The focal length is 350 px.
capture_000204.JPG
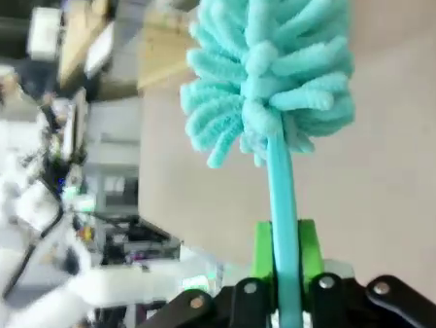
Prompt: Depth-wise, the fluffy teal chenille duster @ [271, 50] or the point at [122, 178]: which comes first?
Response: the fluffy teal chenille duster @ [271, 50]

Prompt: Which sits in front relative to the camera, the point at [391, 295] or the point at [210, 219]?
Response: the point at [391, 295]

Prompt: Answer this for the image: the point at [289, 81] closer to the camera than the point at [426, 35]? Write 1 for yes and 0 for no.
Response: 1

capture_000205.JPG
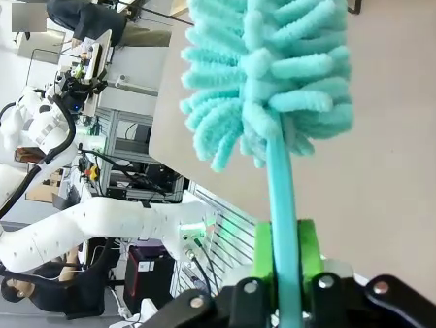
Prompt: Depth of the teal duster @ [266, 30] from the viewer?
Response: 13.3 centimeters

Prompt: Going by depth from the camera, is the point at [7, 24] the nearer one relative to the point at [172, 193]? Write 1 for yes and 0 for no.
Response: 0

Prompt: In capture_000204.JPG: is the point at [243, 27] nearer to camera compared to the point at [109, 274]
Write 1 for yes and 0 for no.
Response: 1

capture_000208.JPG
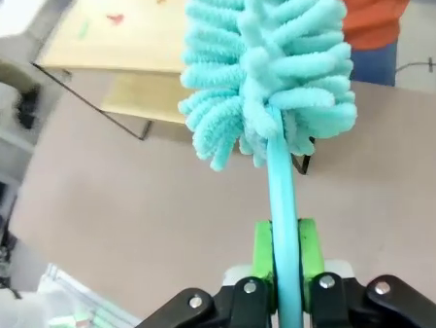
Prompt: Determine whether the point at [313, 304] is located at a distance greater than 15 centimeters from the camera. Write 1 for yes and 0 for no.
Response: 0

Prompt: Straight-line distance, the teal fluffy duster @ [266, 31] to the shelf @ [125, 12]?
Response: 41.8 centimeters

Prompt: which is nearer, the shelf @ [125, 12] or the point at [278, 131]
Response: the point at [278, 131]

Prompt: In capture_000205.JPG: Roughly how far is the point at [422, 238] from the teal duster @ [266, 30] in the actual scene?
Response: 36.5 centimeters

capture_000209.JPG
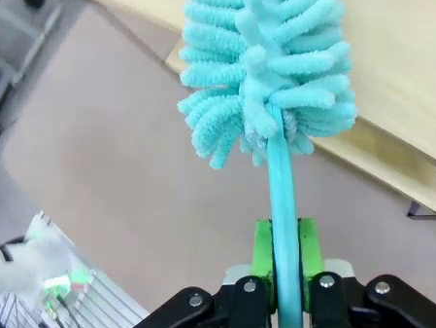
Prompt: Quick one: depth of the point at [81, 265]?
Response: 77.2 centimeters

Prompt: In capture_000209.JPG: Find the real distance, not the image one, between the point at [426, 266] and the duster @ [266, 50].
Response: 46.9 centimeters

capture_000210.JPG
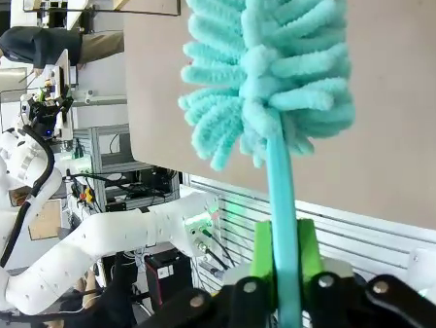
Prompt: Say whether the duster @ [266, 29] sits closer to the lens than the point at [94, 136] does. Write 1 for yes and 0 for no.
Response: 1

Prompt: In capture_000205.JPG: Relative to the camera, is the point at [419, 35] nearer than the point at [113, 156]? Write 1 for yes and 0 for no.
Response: 1

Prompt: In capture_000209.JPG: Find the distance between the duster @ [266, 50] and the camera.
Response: 13.5 centimeters

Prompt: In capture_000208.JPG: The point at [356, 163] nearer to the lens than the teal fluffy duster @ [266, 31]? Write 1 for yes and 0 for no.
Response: 0

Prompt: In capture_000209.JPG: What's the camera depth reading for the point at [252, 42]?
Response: 13.5 centimeters

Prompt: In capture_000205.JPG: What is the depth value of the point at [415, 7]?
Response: 40.4 centimeters

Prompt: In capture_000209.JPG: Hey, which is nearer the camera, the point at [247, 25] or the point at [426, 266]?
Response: the point at [247, 25]

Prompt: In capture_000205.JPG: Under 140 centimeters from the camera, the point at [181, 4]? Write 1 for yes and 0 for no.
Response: 1

